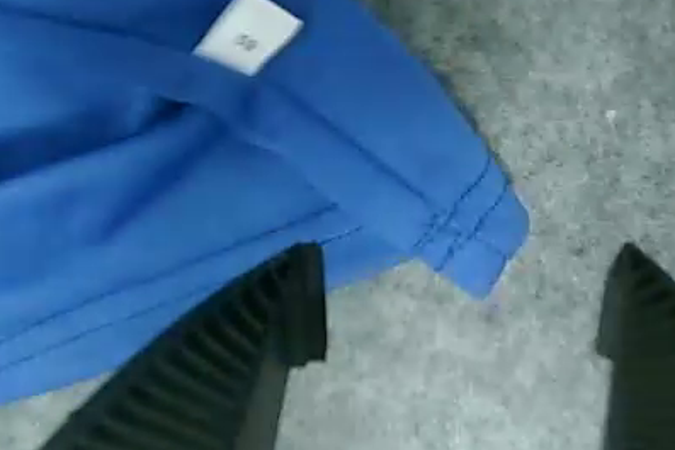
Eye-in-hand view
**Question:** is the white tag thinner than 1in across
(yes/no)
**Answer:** Yes

